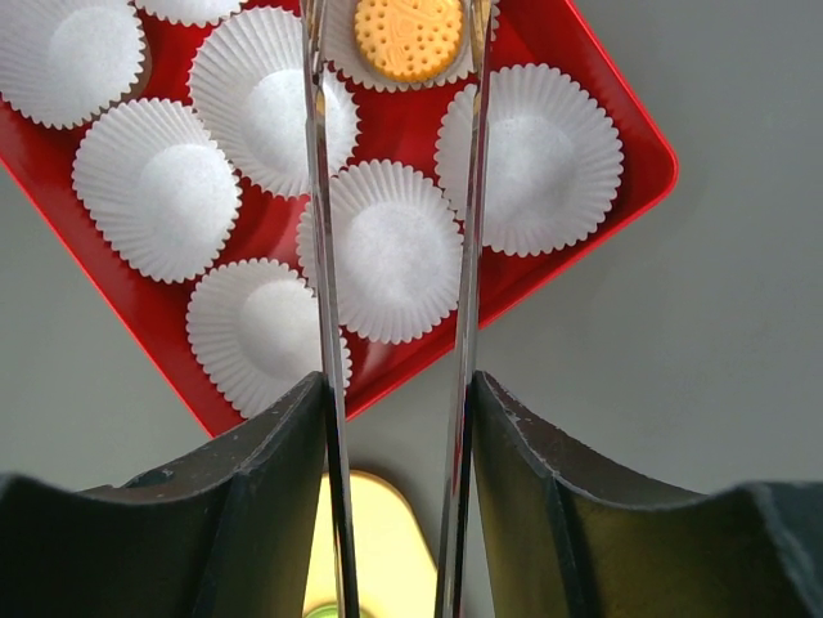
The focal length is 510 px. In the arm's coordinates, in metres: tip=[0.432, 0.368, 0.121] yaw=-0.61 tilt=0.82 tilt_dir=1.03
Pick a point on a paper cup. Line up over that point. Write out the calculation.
Paper cup: pixel (373, 80)
Where the gripper would land: (410, 354)
Offset right in the image ~ -0.017 m
Offset up in the image ~ 0.117 m
Image right, in the arm's axes = (cos(yaw), sin(yaw)) = (cos(-0.61), sin(-0.61)) = (0.820, -0.573)
Image up, in the arm's axes = (-sin(yaw), cos(yaw)) = (0.573, 0.820)
Move = offset right * image right + offset up * image up = -0.017 * (0.820, -0.573) + 0.117 * (0.573, 0.820) = (0.053, 0.106) m
Goal = tip + move = (0.432, 0.368) + (0.053, 0.106) = (0.485, 0.474) m
Length of the move = sqrt(0.053**2 + 0.106**2) = 0.119 m
Already lined up (within 0.02 m)? 0.119 >= 0.02, so no
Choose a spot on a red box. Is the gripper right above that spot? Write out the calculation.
Red box: pixel (617, 142)
Where the gripper would land: (410, 354)
Offset right in the image ~ 0.083 m
Offset up in the image ~ 0.086 m
Image right, in the arm's axes = (cos(yaw), sin(yaw)) = (cos(-0.61), sin(-0.61)) = (0.820, -0.573)
Image up, in the arm's axes = (-sin(yaw), cos(yaw)) = (0.573, 0.820)
Move = offset right * image right + offset up * image up = 0.083 * (0.820, -0.573) + 0.086 * (0.573, 0.820) = (0.117, 0.023) m
Goal = tip + move = (0.432, 0.368) + (0.117, 0.023) = (0.549, 0.391) m
Length of the move = sqrt(0.117**2 + 0.023**2) = 0.119 m
Lined up (within 0.02 m)? 0.119 >= 0.02, so no
